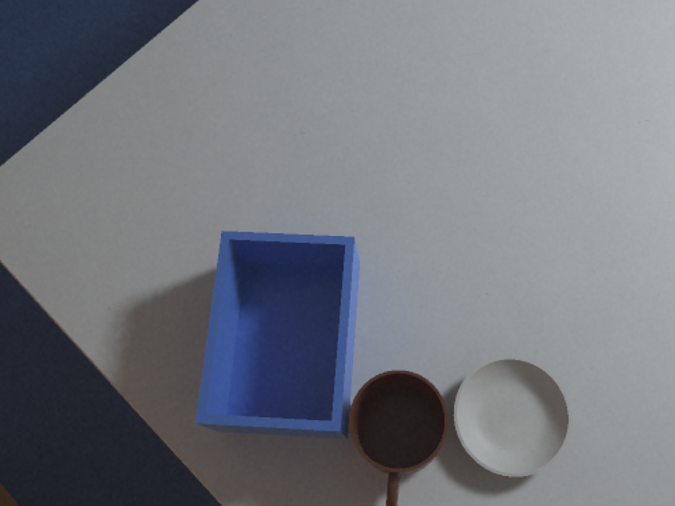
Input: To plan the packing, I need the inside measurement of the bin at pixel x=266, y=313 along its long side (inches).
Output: 6.6
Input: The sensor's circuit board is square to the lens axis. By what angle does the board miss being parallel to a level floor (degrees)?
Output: 18
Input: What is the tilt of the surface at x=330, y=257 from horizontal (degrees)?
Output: 90
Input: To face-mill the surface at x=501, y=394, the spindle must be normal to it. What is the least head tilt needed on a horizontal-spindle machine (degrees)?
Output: 89
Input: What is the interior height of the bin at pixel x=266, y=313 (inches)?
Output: 3.2
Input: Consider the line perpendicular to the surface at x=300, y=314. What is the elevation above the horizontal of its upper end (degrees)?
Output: 90
